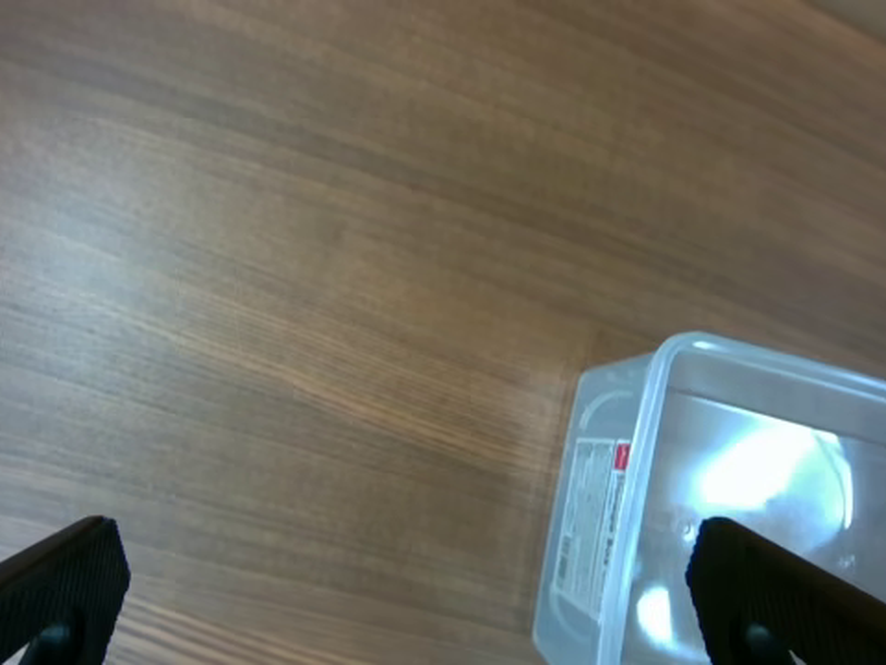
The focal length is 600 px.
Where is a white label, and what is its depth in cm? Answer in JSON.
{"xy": [602, 453], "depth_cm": 28.5}
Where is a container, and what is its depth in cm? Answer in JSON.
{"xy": [733, 431], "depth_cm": 37.0}
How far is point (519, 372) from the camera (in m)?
0.35
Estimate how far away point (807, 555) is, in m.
0.37
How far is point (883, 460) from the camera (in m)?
0.39
